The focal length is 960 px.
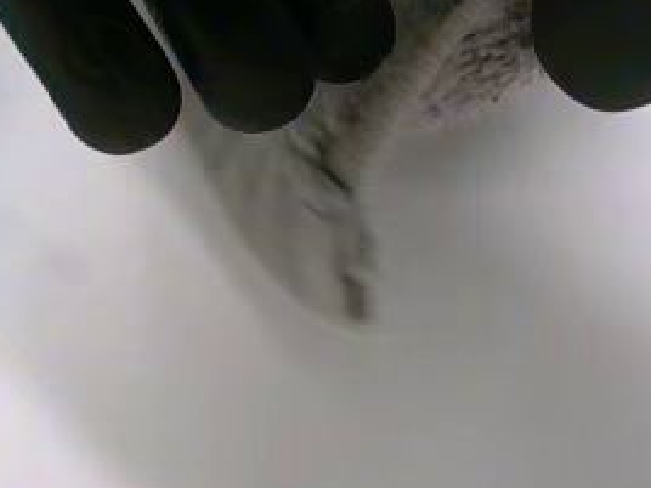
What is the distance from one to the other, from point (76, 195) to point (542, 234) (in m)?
0.112

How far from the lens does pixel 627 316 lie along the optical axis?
0.207m

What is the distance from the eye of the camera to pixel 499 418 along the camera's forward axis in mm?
208

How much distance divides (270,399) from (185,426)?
0.020 meters

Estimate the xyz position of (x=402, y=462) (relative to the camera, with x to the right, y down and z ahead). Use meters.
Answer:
(0.017, 0.046, 0.210)

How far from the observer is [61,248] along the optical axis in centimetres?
23.4

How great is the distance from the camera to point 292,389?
217 millimetres

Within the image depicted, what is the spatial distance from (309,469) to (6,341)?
7.9cm

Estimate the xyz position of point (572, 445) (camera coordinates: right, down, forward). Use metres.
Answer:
(0.052, 0.042, 0.205)

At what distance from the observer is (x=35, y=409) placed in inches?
8.92

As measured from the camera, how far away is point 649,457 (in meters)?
0.202

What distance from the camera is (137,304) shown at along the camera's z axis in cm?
22.8

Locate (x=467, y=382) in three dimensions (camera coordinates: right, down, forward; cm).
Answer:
(3.1, 3.0, 21.1)

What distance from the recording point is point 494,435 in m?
0.208

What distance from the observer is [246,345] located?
221 mm

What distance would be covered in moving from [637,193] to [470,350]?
0.052 m
